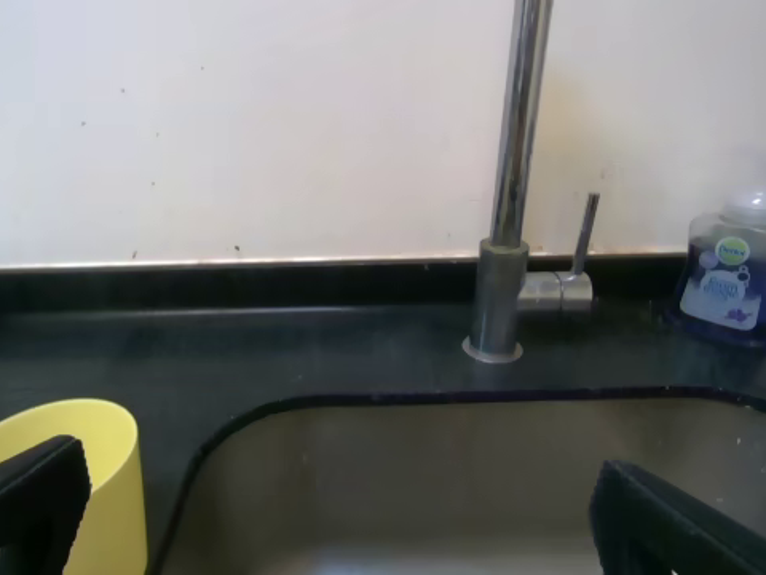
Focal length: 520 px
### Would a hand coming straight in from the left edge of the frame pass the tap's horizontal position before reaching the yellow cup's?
No

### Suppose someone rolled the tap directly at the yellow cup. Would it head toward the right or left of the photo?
Left

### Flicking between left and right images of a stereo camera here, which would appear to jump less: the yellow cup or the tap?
The tap

